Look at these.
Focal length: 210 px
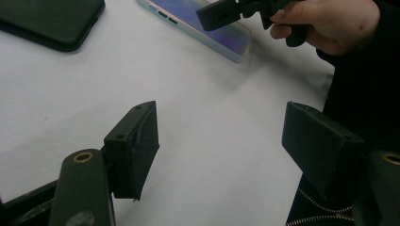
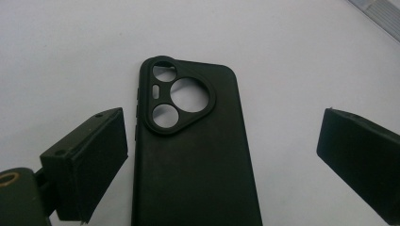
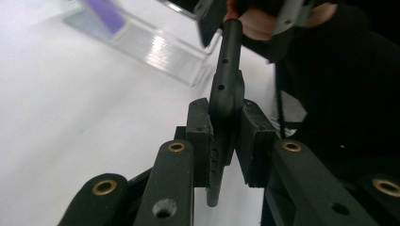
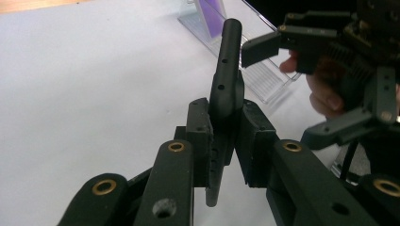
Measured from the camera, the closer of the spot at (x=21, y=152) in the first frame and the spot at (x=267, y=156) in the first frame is the spot at (x=21, y=152) in the first frame.
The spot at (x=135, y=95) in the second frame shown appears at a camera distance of 15.1 cm.
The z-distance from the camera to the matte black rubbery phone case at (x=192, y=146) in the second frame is 13.8 cm.
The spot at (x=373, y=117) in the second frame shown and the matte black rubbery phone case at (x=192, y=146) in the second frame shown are 19.9 cm apart.
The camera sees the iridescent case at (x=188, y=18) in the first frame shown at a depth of 24.4 cm.
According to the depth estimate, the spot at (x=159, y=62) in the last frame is 34.4 cm from the camera.
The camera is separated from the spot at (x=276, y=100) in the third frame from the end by 18.7 cm.
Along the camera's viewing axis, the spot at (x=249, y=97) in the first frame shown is 23.3 cm out.
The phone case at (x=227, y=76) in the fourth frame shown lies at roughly 9.7 cm from the camera.
